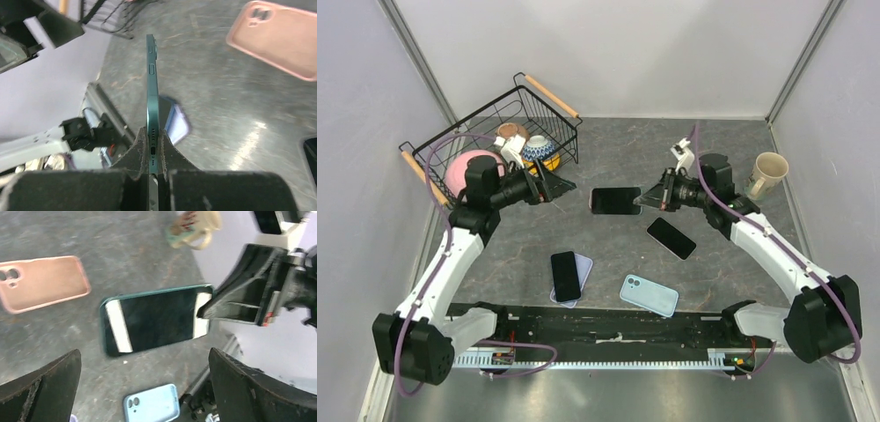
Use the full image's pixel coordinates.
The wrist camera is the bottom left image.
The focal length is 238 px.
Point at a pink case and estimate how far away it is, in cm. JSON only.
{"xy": [38, 282], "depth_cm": 37.9}
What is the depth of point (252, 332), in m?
0.85
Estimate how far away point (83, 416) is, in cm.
38.4
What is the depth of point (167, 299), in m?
0.27
